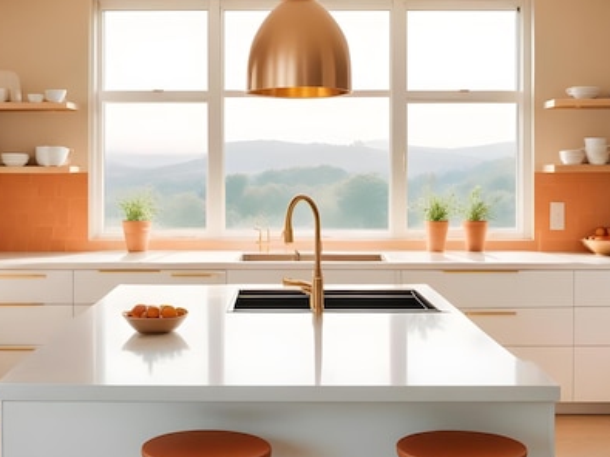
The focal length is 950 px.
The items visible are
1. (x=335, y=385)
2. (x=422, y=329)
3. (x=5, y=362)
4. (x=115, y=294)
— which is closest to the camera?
(x=335, y=385)

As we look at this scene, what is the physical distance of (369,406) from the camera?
255 cm

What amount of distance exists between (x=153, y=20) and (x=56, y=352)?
380 centimetres

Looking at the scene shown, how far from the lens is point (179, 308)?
132 inches

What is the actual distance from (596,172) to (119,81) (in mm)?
3074

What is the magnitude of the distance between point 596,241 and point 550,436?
3.53 metres

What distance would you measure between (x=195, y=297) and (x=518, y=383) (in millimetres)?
1828

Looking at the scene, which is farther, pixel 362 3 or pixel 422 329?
pixel 362 3

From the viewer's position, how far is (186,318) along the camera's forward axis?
334 cm

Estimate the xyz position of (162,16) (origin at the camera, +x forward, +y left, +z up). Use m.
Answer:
(6.08, 0.91, 1.37)

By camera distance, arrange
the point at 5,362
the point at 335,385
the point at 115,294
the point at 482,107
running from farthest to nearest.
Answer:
the point at 482,107
the point at 5,362
the point at 115,294
the point at 335,385

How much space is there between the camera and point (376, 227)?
6163 millimetres

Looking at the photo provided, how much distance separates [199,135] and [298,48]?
3134 mm

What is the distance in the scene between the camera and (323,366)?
2509mm

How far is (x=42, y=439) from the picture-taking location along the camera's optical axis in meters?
2.46

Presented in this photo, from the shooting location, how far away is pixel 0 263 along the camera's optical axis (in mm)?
5229

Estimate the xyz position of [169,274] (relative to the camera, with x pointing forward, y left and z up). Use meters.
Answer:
(5.31, 0.76, -0.26)

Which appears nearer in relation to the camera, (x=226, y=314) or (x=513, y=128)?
(x=226, y=314)

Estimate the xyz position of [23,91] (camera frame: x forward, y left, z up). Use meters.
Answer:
(5.89, 1.76, 0.86)

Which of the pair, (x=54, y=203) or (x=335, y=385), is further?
(x=54, y=203)

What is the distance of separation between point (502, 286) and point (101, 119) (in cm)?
272

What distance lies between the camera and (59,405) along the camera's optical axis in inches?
97.7

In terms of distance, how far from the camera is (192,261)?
17.3 ft
